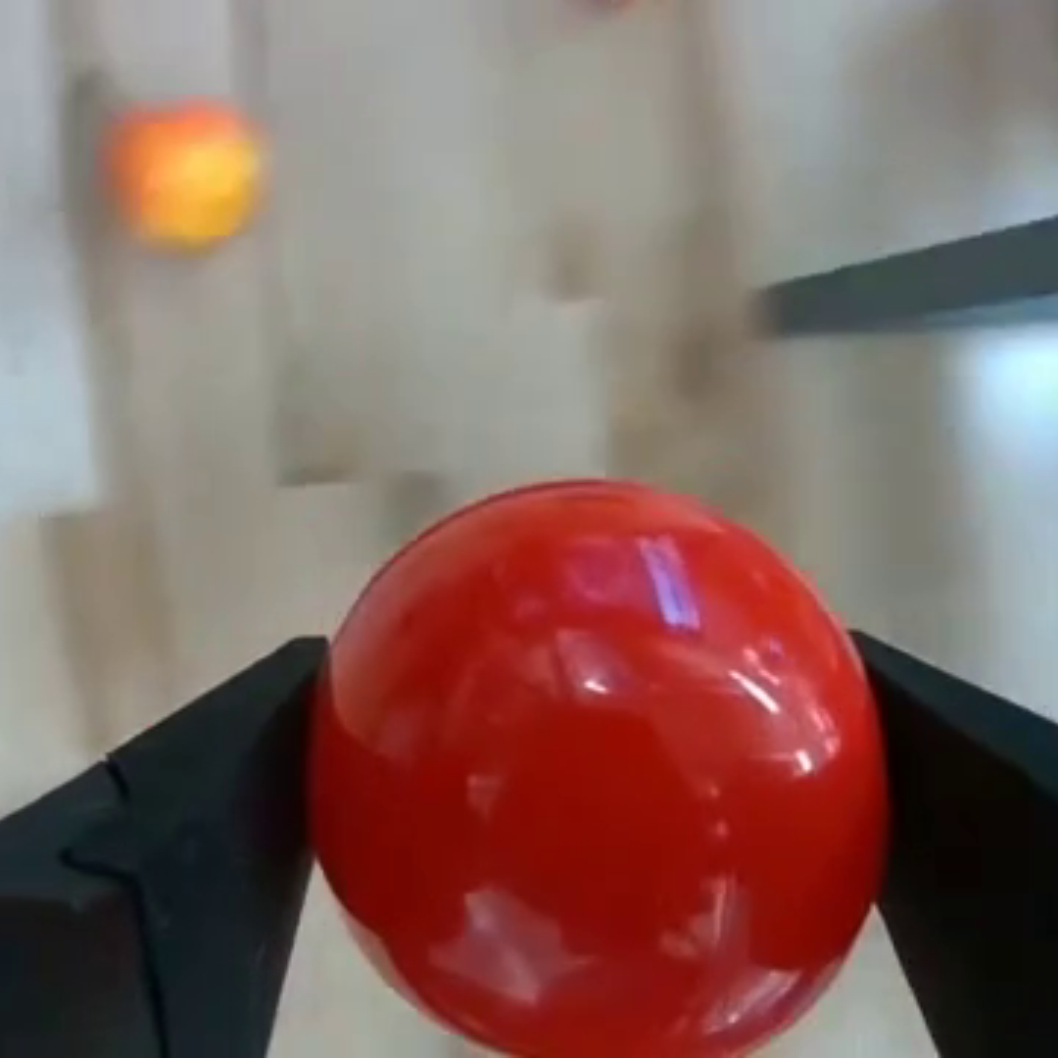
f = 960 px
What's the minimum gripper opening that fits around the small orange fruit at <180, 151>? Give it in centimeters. 3.2 centimeters
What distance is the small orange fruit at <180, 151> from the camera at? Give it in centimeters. 20.9 centimeters
